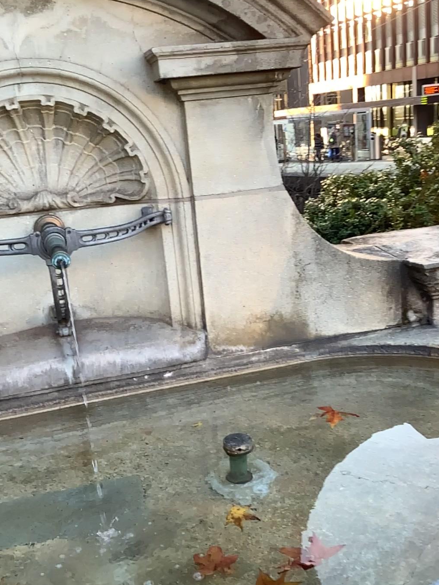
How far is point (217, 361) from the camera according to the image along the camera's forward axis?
2.36m

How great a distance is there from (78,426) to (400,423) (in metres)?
1.11

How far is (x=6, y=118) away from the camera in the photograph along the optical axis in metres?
2.10

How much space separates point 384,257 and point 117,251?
0.93 metres

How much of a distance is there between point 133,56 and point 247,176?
0.51 m

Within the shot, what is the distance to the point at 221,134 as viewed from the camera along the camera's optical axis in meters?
2.19

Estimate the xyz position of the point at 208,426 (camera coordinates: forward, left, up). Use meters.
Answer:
(2.36, 0.04, -0.46)

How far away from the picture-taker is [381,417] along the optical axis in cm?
247

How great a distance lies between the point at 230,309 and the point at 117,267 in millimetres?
408

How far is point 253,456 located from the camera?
235 centimetres

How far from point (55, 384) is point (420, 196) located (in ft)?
7.45

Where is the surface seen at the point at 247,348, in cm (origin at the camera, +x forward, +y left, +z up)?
(239, -10, -20)

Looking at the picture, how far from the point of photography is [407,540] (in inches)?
50.9

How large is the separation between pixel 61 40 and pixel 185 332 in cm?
100

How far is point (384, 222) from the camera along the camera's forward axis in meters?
3.59

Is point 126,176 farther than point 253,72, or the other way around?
point 126,176

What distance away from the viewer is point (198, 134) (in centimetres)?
218

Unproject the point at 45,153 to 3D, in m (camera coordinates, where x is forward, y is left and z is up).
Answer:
(2.19, 0.55, 0.44)

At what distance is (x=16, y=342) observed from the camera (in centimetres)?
226
